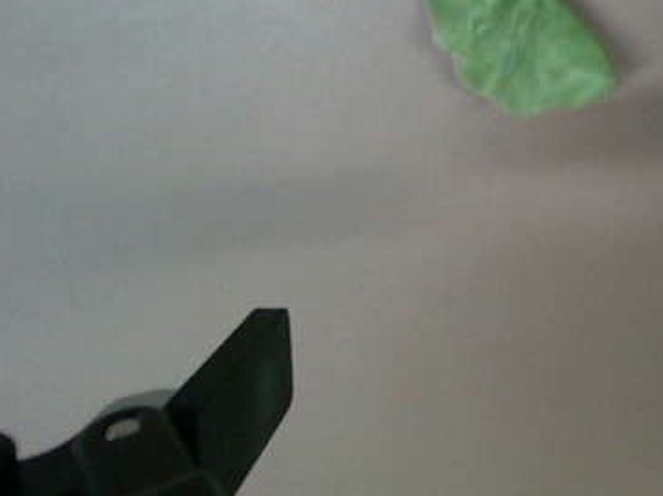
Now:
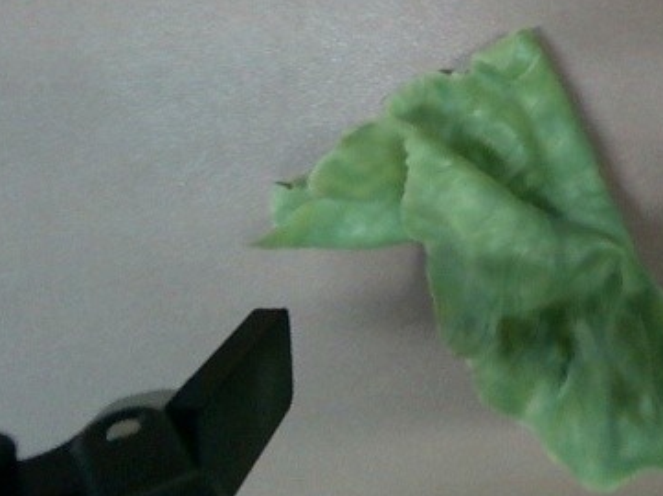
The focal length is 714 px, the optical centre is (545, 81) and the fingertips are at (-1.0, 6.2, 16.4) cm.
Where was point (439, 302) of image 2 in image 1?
[434, 17]
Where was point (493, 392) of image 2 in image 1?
[467, 73]
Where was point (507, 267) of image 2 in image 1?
out of view
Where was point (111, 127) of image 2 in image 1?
out of view
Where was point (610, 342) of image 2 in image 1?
[537, 32]
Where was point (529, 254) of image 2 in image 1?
out of view
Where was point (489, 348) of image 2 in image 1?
[465, 44]
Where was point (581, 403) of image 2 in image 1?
[520, 70]
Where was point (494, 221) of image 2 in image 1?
out of view
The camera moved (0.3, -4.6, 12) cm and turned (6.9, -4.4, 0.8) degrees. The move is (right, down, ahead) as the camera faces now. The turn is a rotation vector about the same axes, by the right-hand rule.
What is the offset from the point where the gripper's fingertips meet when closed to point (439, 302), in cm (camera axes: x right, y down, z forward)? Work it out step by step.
Same point in image 1: (434, 17)
Lens distortion: small
Without the rotation = (434, 17) rotated by (-6.9, 4.4, -0.8) degrees = (490, 105)
Parallax in y = 105 − 302 = -197 px
Pixels from centre = 105 − 81 = 24 px
Depth = (focal length × move down − pixels from centre × move ahead) / parallax = (714 × (-4.6) − 24 × 12) / (-197) = (-3284.4 − 288) / (-197) = -3572.4 / (-197) = 18.1 cm
Right of the camera = (x − centre x) × depth / focal length = (439 − 545) × 18.1 / 714 = -2.7 cm
Down from the camera = (y − centre y) × depth / focal length = (302 − 81) × 18.1 / 714 = 5.6 cm
From the fingertips = (right, down, depth) − fingertips = (-2.7, 5.6, 18.1) − (-1.0, 6.2, 16.4) = (-1.7, -0.6, 1.7) cm
Is that point where the fingertips would close? no
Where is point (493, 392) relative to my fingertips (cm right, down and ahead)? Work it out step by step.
Same point in image 1: (467, 73)
Lens distortion: small
Without the rotation = (467, 73) rotated by (-6.9, 4.4, -0.8) degrees = (522, 160)
Parallax in y = 160 − 392 = -232 px
Pixels from centre = 160 − 81 = 79 px
Depth = (focal length × move down − pixels from centre × move ahead) / parallax = (714 × (-4.6) − 79 × 12) / (-232) = (-3284.4 − 948) / (-232) = -4232.4 / (-232) = 18.2 cm
Right of the camera = (x − centre x) × depth / focal length = (493 − 545) × 18.2 / 714 = -1.3 cm
Down from the camera = (y − centre y) × depth / focal length = (392 − 81) × 18.2 / 714 = 7.9 cm
From the fingertips = (right, down, depth) − fingertips = (-1.3, 7.9, 18.2) − (-1.0, 6.2, 16.4) = (-0.3, 1.7, 1.8) cm
Is that point where the fingertips would close? no
